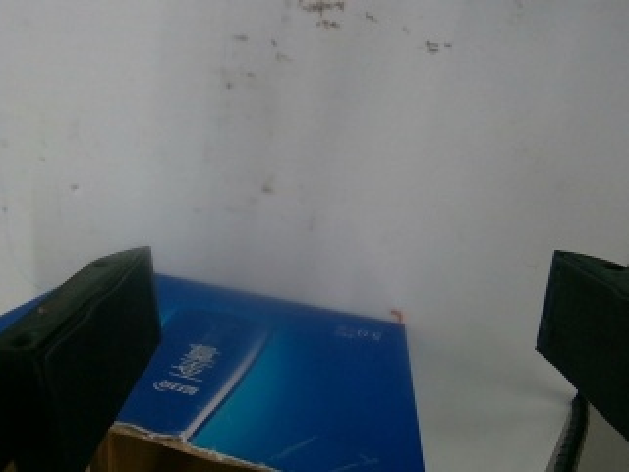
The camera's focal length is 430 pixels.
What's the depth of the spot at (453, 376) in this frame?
33.4 cm
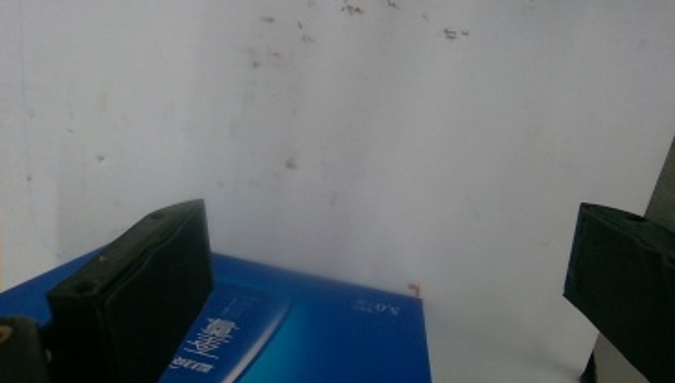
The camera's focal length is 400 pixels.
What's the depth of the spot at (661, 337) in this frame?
6.6 cm
